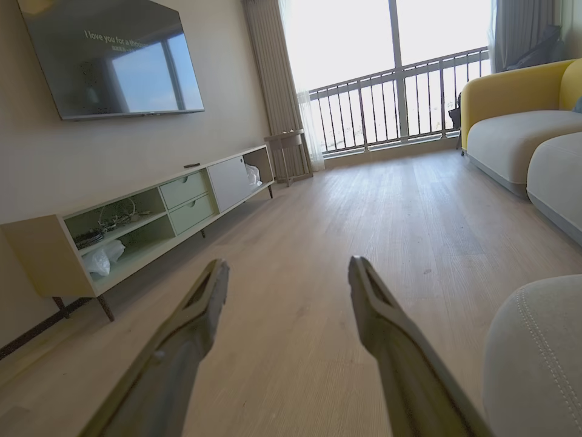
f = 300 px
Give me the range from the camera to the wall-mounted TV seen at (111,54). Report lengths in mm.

~1603mm

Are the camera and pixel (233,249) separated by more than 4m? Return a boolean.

false

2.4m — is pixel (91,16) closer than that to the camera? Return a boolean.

true

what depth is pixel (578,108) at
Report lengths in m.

~1.418m

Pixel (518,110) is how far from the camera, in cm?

~203.8cm

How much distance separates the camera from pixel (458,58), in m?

~2.885m

